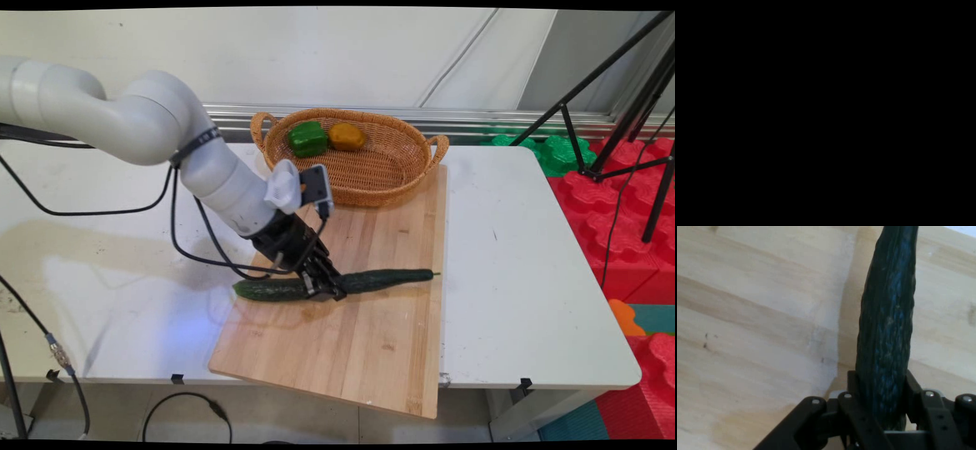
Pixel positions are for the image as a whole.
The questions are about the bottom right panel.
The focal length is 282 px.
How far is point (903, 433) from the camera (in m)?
0.112
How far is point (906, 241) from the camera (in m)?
0.153
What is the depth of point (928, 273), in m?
0.271
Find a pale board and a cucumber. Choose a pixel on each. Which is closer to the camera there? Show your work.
Pale board: pixel (761, 334), depth: about 24.1 cm
Cucumber: pixel (887, 338), depth: about 15.4 cm
Compare the depths: 15.4 < 24.1
Answer: cucumber
